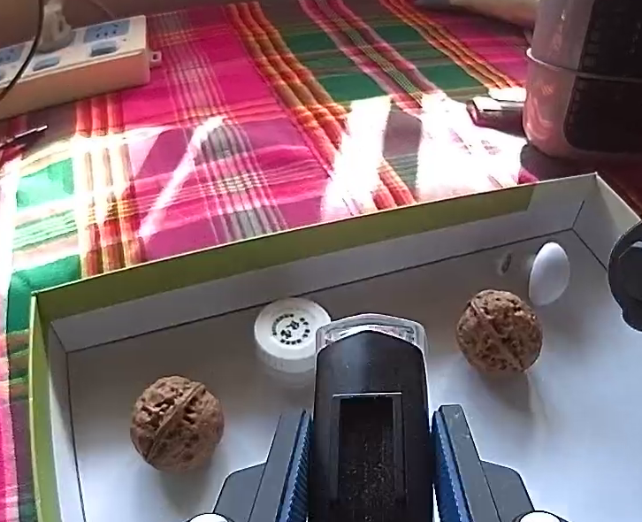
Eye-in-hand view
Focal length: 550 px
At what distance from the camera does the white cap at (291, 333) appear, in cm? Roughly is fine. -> 18 centimeters
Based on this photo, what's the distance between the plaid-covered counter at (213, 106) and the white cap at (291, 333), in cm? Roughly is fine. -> 19 centimeters
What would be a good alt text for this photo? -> A gripper reaches into a shallow box holding two walnuts and small white objects on a bright, sunlit cloth.
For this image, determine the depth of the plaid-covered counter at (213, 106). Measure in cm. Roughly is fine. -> 32 centimeters
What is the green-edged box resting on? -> a plaid tablecloth
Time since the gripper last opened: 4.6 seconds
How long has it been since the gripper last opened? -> 4.6 seconds
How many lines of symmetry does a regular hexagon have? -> A regular hexagon has six lines of symmetry.
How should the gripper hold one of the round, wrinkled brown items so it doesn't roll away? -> close both jaws around its middle
